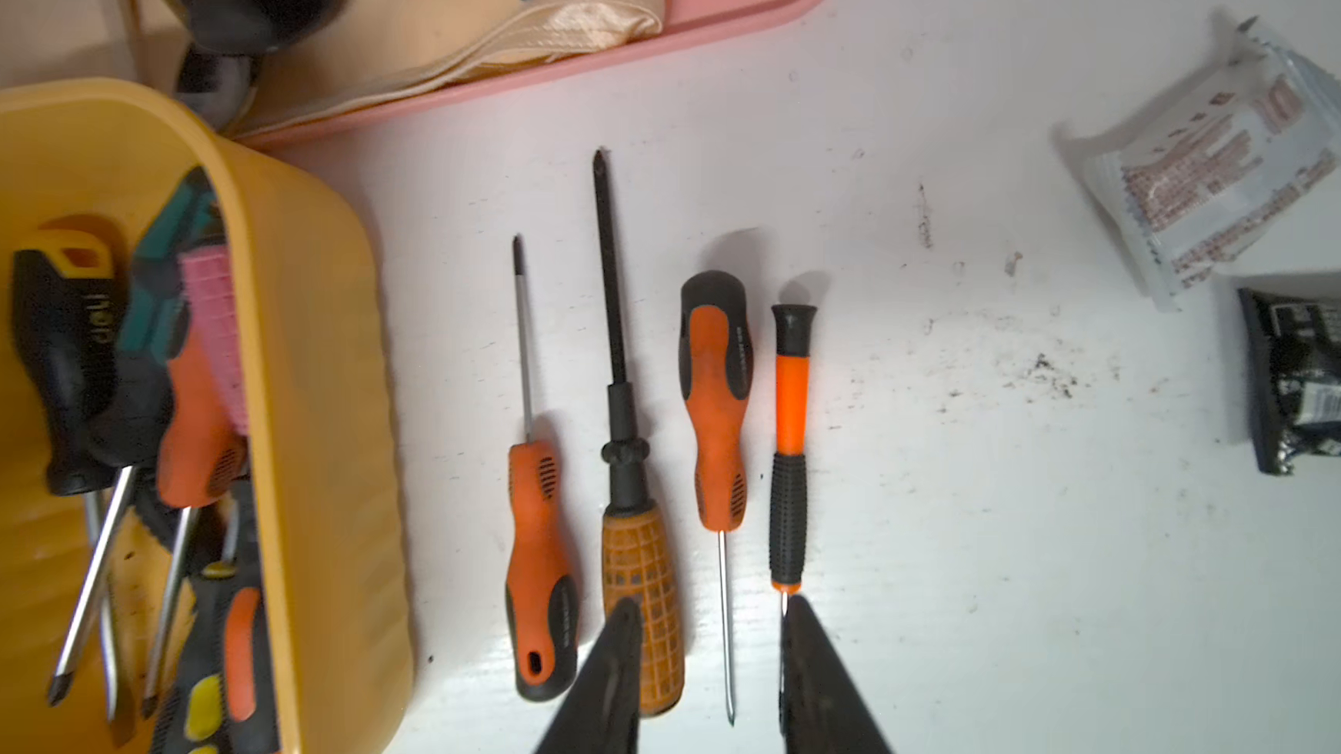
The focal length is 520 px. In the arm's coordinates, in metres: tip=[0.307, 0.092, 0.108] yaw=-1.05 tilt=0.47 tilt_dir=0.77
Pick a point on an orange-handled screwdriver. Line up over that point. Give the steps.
Orange-handled screwdriver: pixel (792, 315)
Where the gripper would land: (736, 484)
Error right in the picture: about 0.019 m
Error up in the picture: about 0.055 m
Picture right, in the arm's axes = (cos(yaw), sin(yaw)) = (cos(-1.05), sin(-1.05)) = (0.498, -0.867)
Picture up, in the arm's axes = (-sin(yaw), cos(yaw)) = (0.867, 0.498)
Move = error right * picture right + error up * picture up = 0.019 * (0.498, -0.867) + 0.055 * (0.867, 0.498) = (0.057, 0.011) m
New position = tip + move = (0.307, 0.092) + (0.057, 0.011) = (0.364, 0.103) m
Length of the move = sqrt(0.057^2 + 0.011^2) = 0.058 m
Lined up to begin with (within 0.02 m)? 0.058 >= 0.02, so no
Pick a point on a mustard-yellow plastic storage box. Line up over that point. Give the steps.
Mustard-yellow plastic storage box: pixel (95, 145)
Where the gripper would land: (736, 484)
Error right in the picture: about -0.234 m
Error up in the picture: about 0.111 m
Picture right, in the arm's axes = (cos(yaw), sin(yaw)) = (cos(-1.05), sin(-1.05)) = (0.498, -0.867)
Picture up, in the arm's axes = (-sin(yaw), cos(yaw)) = (0.867, 0.498)
Move = error right * picture right + error up * picture up = -0.234 * (0.498, -0.867) + 0.111 * (0.867, 0.498) = (-0.020, 0.258) m
New position = tip + move = (0.307, 0.092) + (-0.020, 0.258) = (0.287, 0.350) m
Length of the move = sqrt((-0.020)^2 + 0.258^2) = 0.259 m
Lined up to begin with (within 0.02 m)? 0.259 >= 0.02, so no
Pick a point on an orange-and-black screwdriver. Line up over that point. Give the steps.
Orange-and-black screwdriver: pixel (715, 356)
Where the gripper would land: (736, 484)
Error right in the picture: about -0.006 m
Error up in the picture: about 0.042 m
Picture right, in the arm's axes = (cos(yaw), sin(yaw)) = (cos(-1.05), sin(-1.05)) = (0.498, -0.867)
Picture up, in the arm's axes = (-sin(yaw), cos(yaw)) = (0.867, 0.498)
Move = error right * picture right + error up * picture up = -0.006 * (0.498, -0.867) + 0.042 * (0.867, 0.498) = (0.033, 0.026) m
New position = tip + move = (0.307, 0.092) + (0.033, 0.026) = (0.340, 0.118) m
Length of the move = sqrt(0.033^2 + 0.026^2) = 0.042 m
Lined up to begin with (within 0.02 m)? 0.042 >= 0.02, so no
